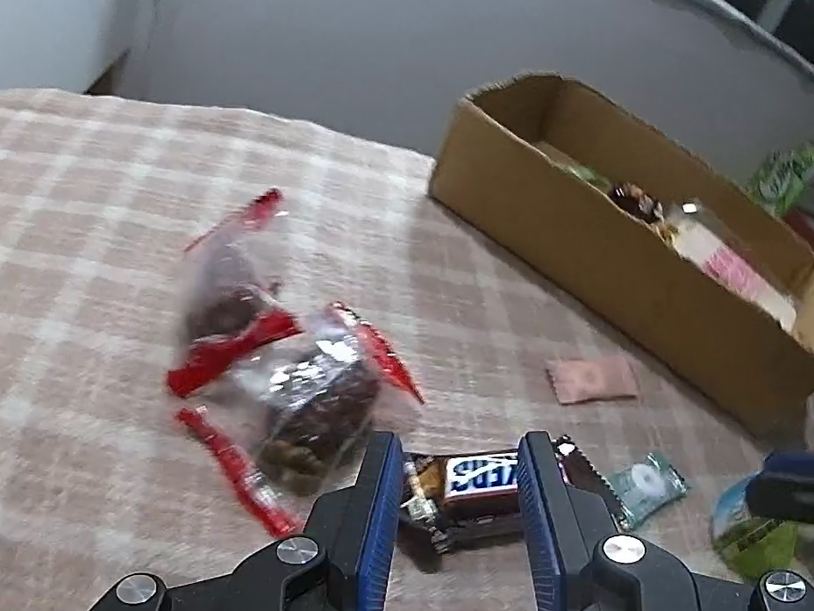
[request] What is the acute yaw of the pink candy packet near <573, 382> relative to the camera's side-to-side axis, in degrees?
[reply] 13 degrees.
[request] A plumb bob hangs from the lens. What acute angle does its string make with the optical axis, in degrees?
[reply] 48 degrees.
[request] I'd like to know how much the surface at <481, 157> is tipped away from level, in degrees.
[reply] 85 degrees.
